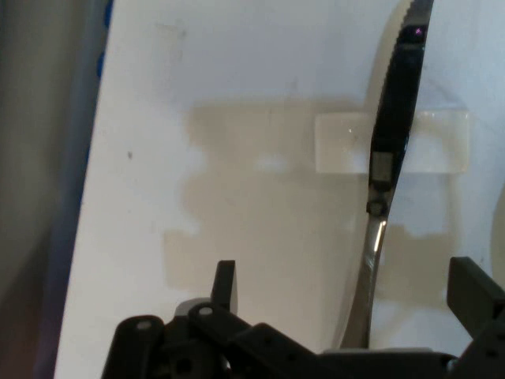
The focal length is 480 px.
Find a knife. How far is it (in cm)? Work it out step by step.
Location: (391, 119)
Edges: (368, 169), (398, 175)
Size in pixels = √((398 − 368)² + (175 − 169)²) = 31 px
Physical size ≈ 1.5 cm
Depth = focal length × physical size / size in pixels = 480 × 1.5 / 31 = 23.2 cm
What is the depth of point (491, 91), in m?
0.238
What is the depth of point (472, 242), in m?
0.252
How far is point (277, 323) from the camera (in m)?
0.287
